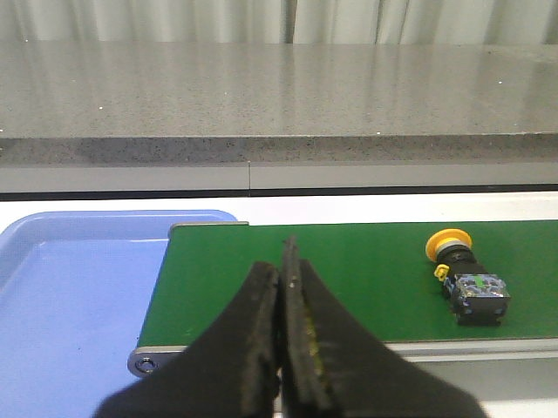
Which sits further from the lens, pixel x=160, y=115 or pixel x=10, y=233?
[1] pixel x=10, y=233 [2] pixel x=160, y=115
[2] pixel x=160, y=115
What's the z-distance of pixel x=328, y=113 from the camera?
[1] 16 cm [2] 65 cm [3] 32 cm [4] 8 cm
[2] 65 cm
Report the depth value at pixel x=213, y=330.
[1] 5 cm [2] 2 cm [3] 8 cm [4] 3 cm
[3] 8 cm
